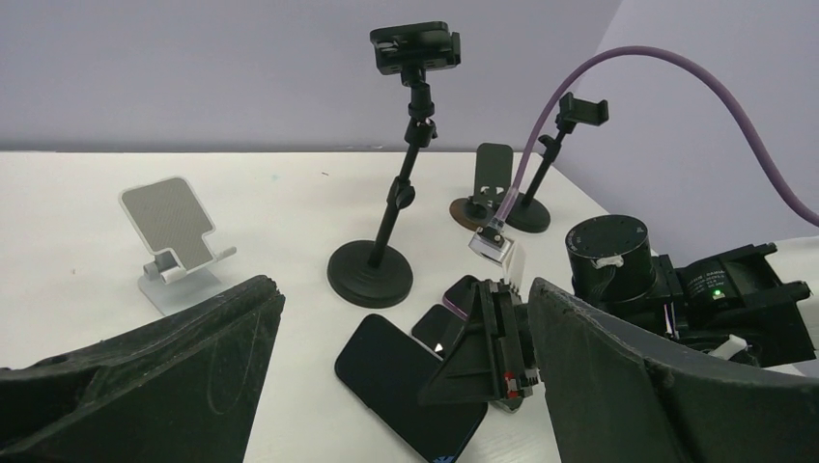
Would tapping the silver folding stand at column 160, row 204 from the right move it closer to the middle of the image?
Answer:
no
After mirroring the image left-to-right, is the silver folding stand at column 160, row 204 on the right or left side?
Answer:
right
